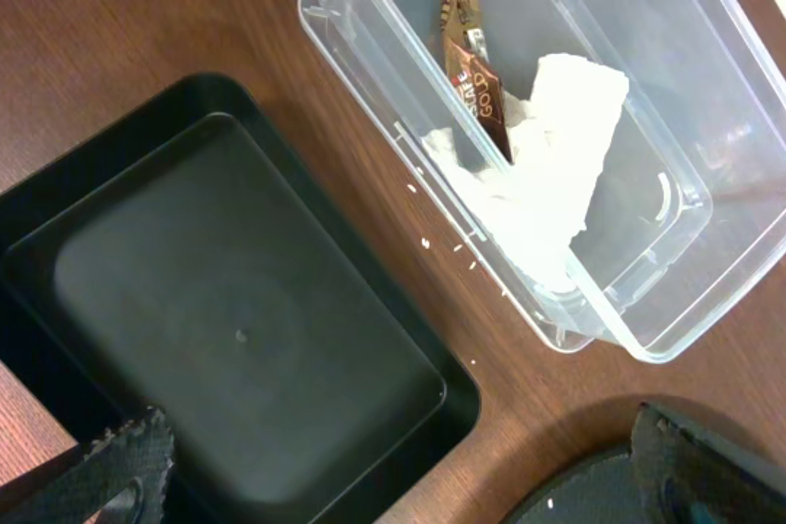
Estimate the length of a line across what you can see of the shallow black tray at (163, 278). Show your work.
Actual span ≈ 19.4 cm
Edge pixels: (78, 439), (348, 226)
Span in the image = √((348 − 78)² + (439 − 226)²) = 344 px
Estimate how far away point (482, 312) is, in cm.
34.5
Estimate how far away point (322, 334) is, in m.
0.319
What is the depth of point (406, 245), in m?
0.334
